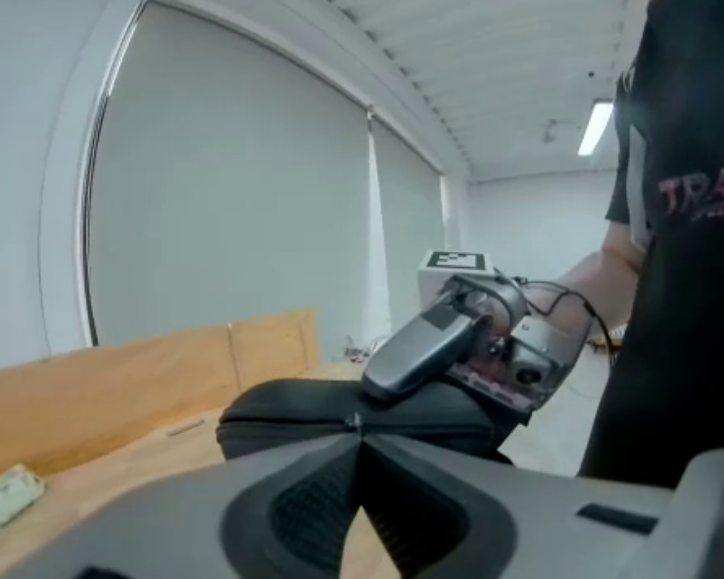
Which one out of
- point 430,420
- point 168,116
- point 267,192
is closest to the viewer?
point 430,420

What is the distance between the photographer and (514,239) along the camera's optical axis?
331.3 centimetres

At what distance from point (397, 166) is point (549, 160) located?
2660 millimetres

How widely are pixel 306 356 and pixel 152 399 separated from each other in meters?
0.600

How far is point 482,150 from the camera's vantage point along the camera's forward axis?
122.57 inches

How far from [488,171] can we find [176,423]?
14.649 feet

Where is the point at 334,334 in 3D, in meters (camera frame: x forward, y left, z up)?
(1.498, 0.172, -0.278)

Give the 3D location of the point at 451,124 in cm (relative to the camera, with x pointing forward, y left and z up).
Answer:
(262.4, -107.4, 201.6)

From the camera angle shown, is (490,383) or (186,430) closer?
(490,383)

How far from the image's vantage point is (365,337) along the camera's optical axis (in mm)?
1752

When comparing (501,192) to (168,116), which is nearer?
(168,116)

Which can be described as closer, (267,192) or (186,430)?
(186,430)

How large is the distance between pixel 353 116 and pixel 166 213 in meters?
1.635

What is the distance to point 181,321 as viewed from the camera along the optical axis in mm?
775

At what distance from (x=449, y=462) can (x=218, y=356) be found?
0.803m

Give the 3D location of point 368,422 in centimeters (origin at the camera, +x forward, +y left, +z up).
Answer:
(9.2, -0.3, -5.4)

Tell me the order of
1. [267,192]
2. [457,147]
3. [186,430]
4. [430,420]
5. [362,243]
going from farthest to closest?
[457,147]
[362,243]
[267,192]
[186,430]
[430,420]

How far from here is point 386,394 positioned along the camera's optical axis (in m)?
0.101

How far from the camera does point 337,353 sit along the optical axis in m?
1.513

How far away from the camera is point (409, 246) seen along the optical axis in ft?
7.572

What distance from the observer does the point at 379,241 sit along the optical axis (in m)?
1.948

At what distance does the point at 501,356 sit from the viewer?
14.9 centimetres

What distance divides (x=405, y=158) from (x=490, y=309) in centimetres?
266.5
